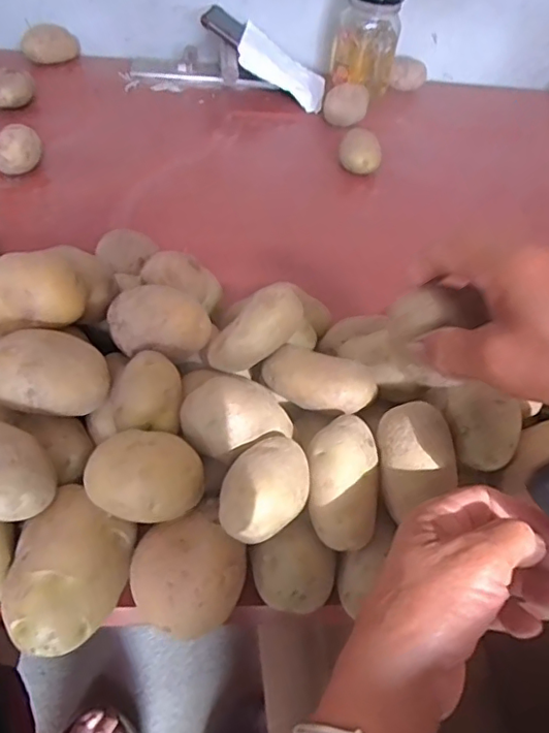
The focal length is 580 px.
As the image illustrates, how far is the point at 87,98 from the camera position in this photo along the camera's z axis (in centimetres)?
72.6

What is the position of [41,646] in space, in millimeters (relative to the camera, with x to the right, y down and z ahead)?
(-112, 135, 281)

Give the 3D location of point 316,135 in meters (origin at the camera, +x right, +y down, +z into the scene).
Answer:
(0.051, -0.281, 0.710)

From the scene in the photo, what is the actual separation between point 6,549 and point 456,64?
0.799 metres

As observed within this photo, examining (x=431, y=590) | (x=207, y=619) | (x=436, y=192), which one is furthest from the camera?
(x=436, y=192)

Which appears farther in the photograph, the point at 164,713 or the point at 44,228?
the point at 164,713

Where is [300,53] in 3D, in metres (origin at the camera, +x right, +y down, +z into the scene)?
(0.035, -0.417, 0.775)

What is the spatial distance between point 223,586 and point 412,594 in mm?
114

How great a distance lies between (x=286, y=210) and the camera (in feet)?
2.034

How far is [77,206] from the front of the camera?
1.896 feet

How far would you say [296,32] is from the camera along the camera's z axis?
29.95 inches

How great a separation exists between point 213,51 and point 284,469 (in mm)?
681

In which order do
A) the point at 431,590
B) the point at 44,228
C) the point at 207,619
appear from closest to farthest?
the point at 431,590, the point at 207,619, the point at 44,228

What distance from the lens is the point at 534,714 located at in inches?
25.27

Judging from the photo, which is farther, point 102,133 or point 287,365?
point 102,133

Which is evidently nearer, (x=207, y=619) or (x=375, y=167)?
(x=207, y=619)

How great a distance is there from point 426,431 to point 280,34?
65.0cm

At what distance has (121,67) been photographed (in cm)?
77.8

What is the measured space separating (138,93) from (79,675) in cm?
71.7

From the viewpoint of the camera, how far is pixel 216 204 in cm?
62.1

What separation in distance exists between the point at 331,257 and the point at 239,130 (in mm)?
262

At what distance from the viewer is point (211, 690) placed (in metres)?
0.658

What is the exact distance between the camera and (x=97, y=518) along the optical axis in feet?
1.023
